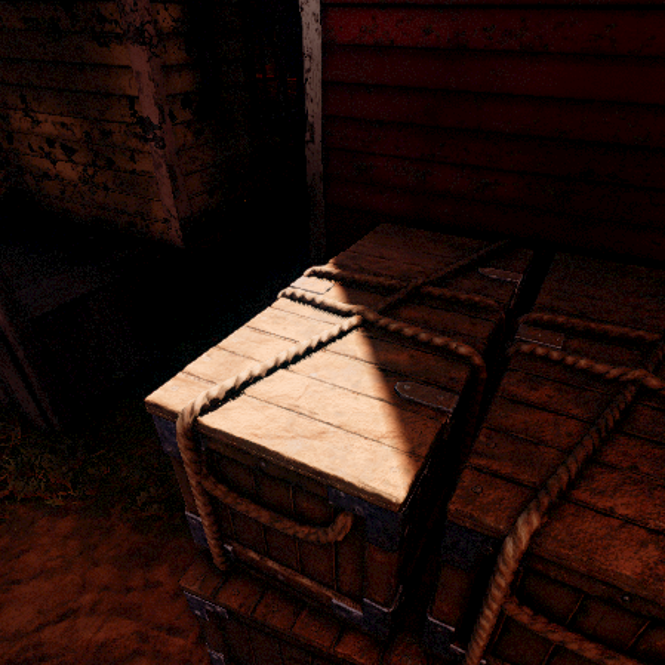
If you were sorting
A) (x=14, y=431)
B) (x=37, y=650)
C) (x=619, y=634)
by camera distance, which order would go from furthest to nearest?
1. (x=14, y=431)
2. (x=37, y=650)
3. (x=619, y=634)

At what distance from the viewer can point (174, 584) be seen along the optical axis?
291 cm

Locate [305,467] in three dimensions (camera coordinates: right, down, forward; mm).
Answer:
(-78, 410, 1399)

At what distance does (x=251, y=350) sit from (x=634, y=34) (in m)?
2.64

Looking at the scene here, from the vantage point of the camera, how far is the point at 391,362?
1.84 meters

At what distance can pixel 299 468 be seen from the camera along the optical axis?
1.41 m

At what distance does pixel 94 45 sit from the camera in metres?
4.34

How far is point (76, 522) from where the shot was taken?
3.33 m

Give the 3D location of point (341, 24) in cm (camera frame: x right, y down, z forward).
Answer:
(7, -201, 337)

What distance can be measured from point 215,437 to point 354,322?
2.55 feet

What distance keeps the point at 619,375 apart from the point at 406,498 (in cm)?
96

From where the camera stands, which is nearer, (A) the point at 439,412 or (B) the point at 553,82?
(A) the point at 439,412

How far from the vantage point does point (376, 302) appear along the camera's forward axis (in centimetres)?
225

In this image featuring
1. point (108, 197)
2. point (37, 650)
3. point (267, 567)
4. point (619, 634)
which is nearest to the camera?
point (619, 634)

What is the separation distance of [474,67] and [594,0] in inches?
26.8

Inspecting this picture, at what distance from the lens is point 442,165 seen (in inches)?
135

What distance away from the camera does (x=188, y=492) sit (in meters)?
1.91

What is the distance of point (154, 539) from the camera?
10.5ft

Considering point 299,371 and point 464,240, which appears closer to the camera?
point 299,371

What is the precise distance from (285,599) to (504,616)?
0.93 m

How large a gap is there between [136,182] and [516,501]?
4710mm

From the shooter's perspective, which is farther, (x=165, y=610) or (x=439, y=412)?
(x=165, y=610)

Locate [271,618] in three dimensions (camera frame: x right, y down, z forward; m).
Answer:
(-0.25, 1.18, 1.85)
